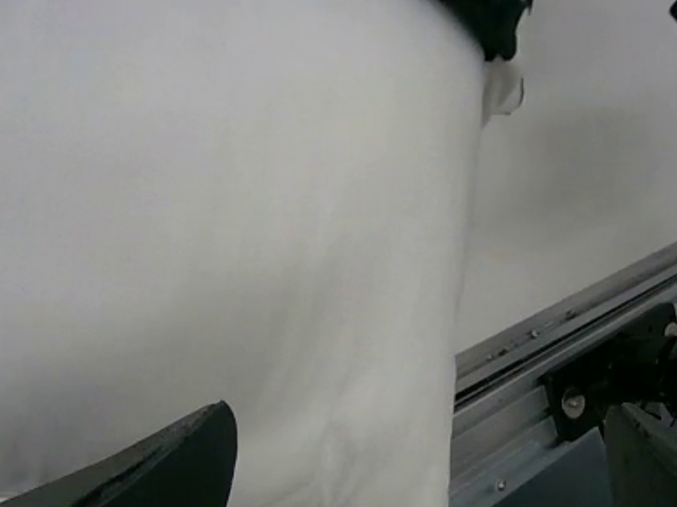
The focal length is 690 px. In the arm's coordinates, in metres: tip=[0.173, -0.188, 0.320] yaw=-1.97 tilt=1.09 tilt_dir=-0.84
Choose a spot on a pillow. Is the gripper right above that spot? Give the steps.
Pillow: at (184, 159)
Where the gripper would land: (223, 395)
Offset right in the image ~ -0.018 m
Offset up in the image ~ 0.080 m
Image right, in the arm's axes = (cos(yaw), sin(yaw)) = (cos(-1.97), sin(-1.97)) = (-0.389, -0.921)
Image up, in the arm's axes = (-sin(yaw), cos(yaw)) = (0.921, -0.389)
Move = offset right * image right + offset up * image up = -0.018 * (-0.389, -0.921) + 0.080 * (0.921, -0.389) = (0.081, -0.015) m
Target = tip + move = (0.173, -0.188) + (0.081, -0.015) = (0.254, -0.203) m
Length of the move = sqrt(0.081**2 + (-0.015)**2) = 0.082 m
Lined up (within 0.02 m)? 0.082 >= 0.02, so no
